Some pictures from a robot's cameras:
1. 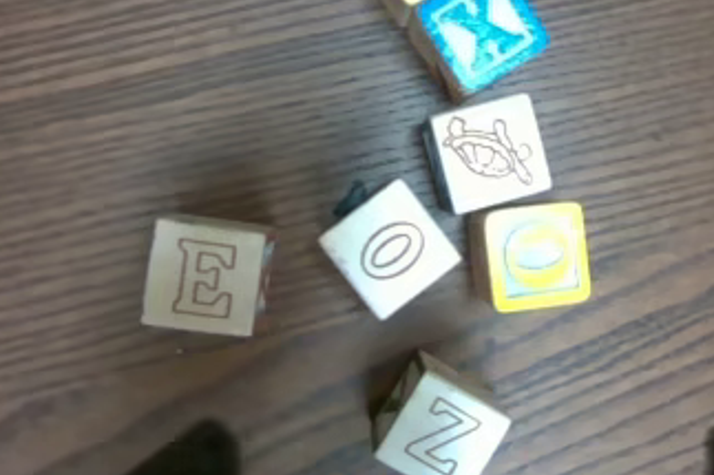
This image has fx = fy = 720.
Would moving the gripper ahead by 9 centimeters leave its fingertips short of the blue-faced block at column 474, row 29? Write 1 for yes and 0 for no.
1

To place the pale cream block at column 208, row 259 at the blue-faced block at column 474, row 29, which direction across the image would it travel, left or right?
right

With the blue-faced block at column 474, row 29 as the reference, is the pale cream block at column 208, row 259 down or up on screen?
down

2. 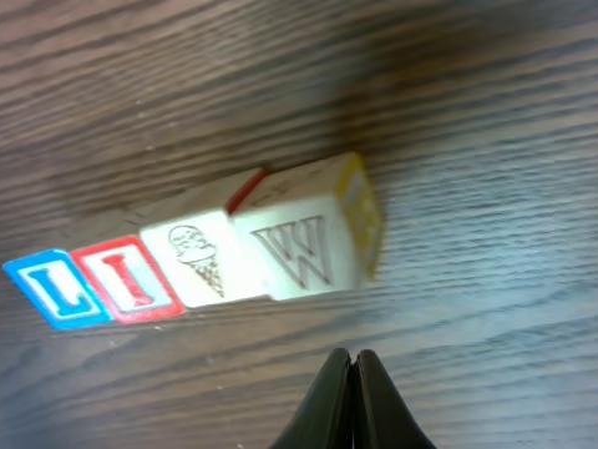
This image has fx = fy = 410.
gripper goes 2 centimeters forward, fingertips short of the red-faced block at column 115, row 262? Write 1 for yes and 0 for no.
1

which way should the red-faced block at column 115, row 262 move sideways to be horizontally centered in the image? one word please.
right

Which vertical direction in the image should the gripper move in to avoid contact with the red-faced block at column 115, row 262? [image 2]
down

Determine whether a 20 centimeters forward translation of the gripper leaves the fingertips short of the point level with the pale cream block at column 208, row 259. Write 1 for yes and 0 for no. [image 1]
0

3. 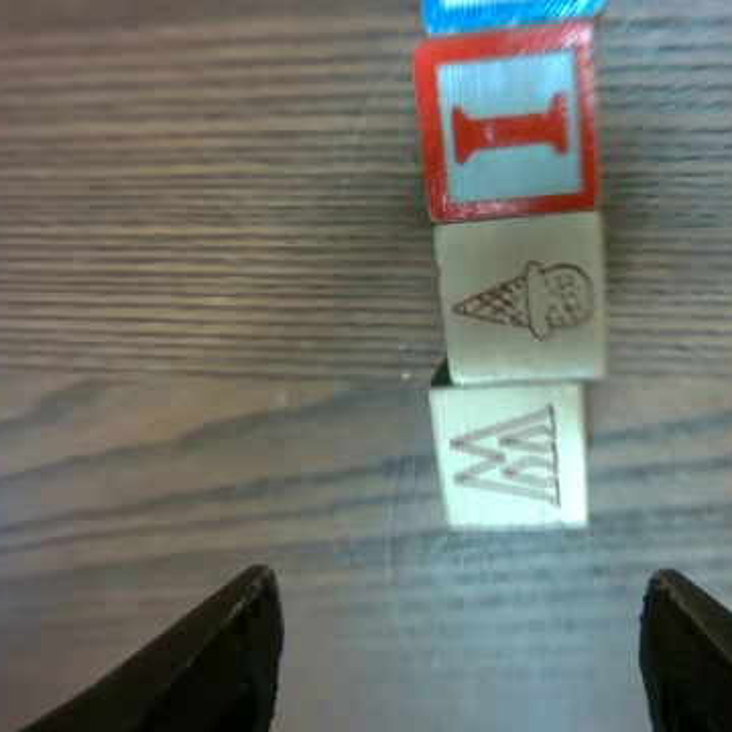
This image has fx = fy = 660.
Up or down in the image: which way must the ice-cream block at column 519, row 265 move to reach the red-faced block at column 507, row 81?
up

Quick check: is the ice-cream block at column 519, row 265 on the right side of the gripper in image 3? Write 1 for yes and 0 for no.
1

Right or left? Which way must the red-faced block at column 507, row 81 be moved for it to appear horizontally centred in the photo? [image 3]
left

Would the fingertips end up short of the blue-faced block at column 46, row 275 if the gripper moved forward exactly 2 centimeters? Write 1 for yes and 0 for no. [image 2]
1

